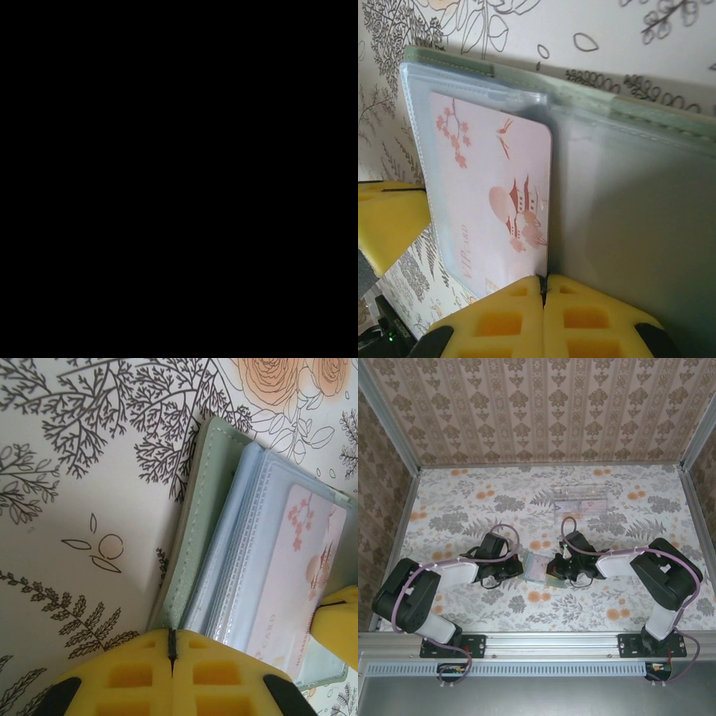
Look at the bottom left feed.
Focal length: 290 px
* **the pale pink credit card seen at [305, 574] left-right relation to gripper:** right
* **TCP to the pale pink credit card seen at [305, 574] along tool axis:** 36mm
